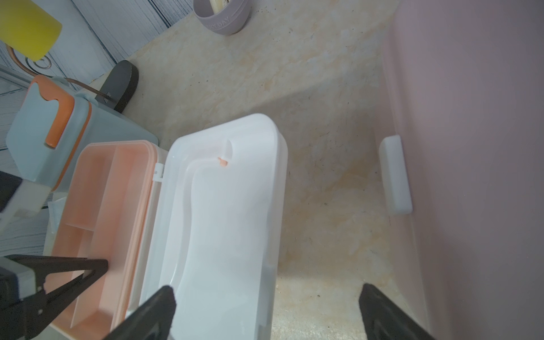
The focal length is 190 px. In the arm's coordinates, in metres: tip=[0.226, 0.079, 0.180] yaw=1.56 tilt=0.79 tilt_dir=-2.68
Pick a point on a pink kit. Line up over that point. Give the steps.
Pink kit: pixel (471, 147)
Where the gripper would land: (324, 248)
Offset right in the picture ≈ 0.090 m
Offset up in the picture ≈ 0.059 m
Picture right, in the arm's axes = (cos(yaw), sin(yaw)) = (cos(1.56), sin(1.56)) = (0.011, 1.000)
Picture up, in the arm's axes = (-sin(yaw), cos(yaw)) = (-1.000, 0.011)
Move = offset right × picture right + offset up × picture up = 0.090 × (0.011, 1.000) + 0.059 × (-1.000, 0.011) = (-0.058, 0.091) m
Goal = tip + move = (0.226, 0.079) + (-0.058, 0.091) = (0.168, 0.170) m
Length of the move = √((-0.058)² + 0.091²) = 0.108 m
Lined up before the move (within 0.02 m)? 0.108 ≥ 0.02, so no
